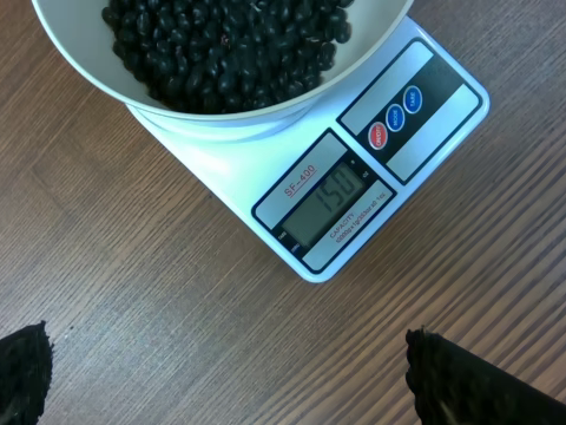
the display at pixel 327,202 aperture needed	2.2 centimetres.
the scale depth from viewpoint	22.3 centimetres.
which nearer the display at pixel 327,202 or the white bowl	The white bowl.
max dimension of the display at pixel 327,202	5.1 centimetres.
